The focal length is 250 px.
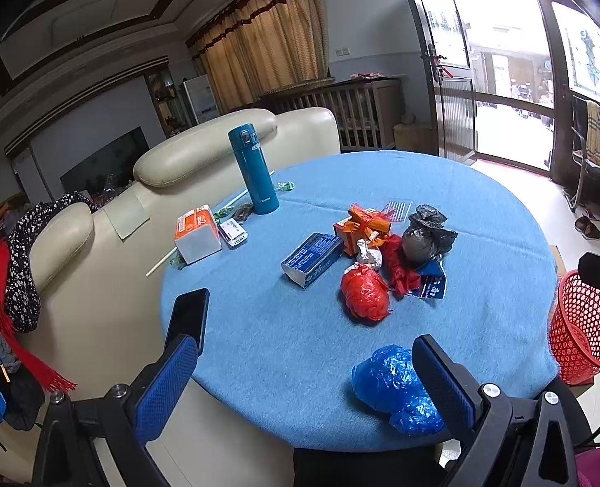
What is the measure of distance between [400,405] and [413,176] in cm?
58.5

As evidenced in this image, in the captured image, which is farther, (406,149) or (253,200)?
(406,149)

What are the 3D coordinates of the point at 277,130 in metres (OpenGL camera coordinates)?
(-0.084, 0.435, -0.899)

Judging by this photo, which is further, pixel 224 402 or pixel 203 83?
pixel 203 83

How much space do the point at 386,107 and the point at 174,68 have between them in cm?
397.4

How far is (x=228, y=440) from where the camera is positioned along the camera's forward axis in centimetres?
71.1

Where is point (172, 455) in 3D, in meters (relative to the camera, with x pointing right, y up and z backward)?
(-0.524, -0.841, -0.649)

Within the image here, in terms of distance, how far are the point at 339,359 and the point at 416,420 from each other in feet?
0.413

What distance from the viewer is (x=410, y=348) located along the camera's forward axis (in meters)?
0.256

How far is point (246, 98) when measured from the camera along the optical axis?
351.6 centimetres

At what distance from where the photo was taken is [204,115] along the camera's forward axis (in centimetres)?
393.1

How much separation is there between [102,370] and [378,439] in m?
0.841

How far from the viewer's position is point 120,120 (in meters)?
3.087

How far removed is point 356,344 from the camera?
0.920 ft

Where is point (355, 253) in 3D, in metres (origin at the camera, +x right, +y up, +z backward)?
(0.091, -0.016, -0.407)

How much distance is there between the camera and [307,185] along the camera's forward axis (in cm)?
70.0

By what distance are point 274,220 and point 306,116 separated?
65.3 centimetres

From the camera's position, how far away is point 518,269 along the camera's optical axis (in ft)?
0.944

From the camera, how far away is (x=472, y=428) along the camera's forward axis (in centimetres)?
4.8

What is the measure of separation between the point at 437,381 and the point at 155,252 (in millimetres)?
766

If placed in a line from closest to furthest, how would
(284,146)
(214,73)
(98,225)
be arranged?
(98,225) < (284,146) < (214,73)

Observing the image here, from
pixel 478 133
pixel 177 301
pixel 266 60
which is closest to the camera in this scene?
pixel 177 301

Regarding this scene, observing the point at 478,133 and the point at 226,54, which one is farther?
the point at 226,54
